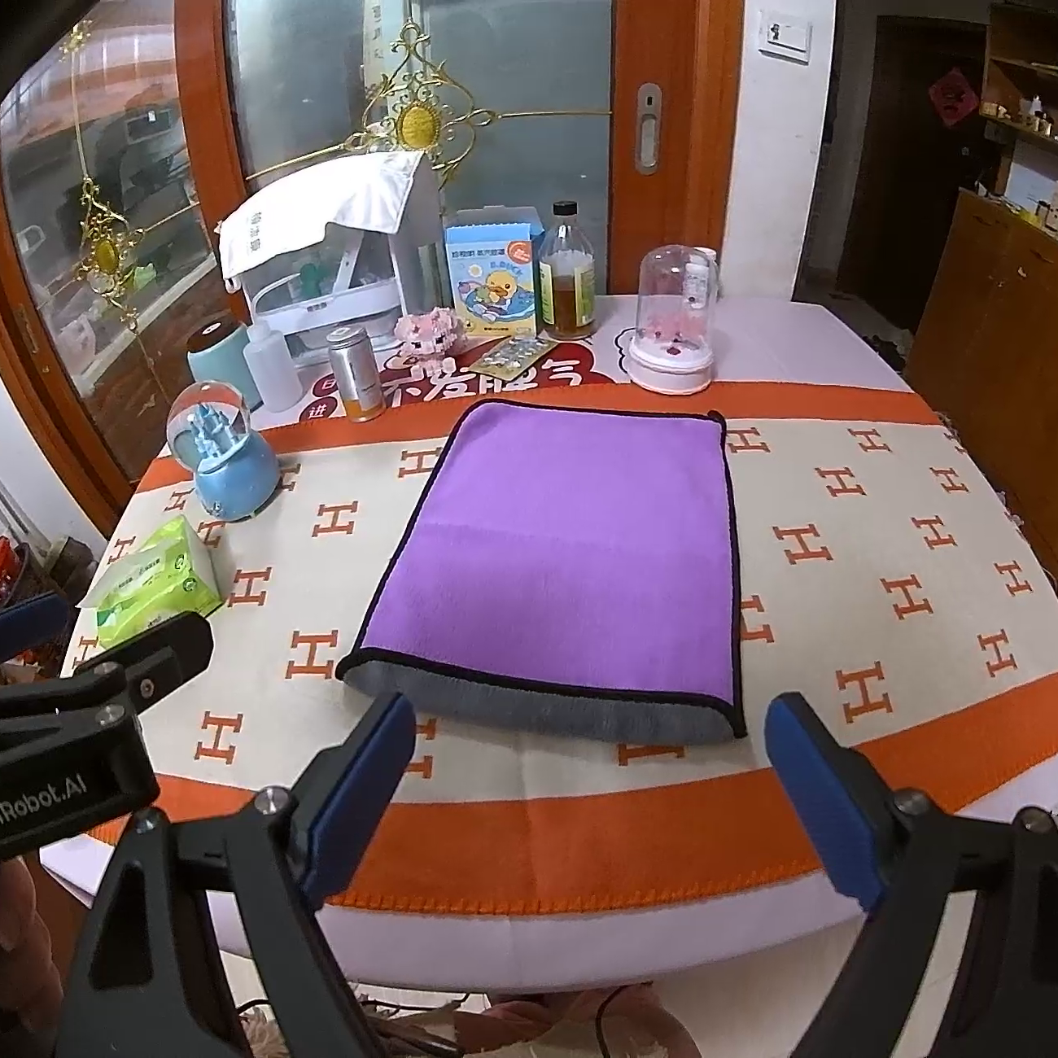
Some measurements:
Operator: If the camera pans right, does the can seen at x=355, y=369 leave the frame later or earlier than whatever is at the centre right now?
Robot: earlier
Operator: In a mirror-image copy of this picture, where would the can seen at x=355, y=369 be relative to the green tissue pack seen at x=165, y=578: right or left?
Robot: left
Operator: If the picture loses rows of pixels from its top, does the green tissue pack seen at x=165, y=578 outlast the can seen at x=355, y=369?
Robot: yes
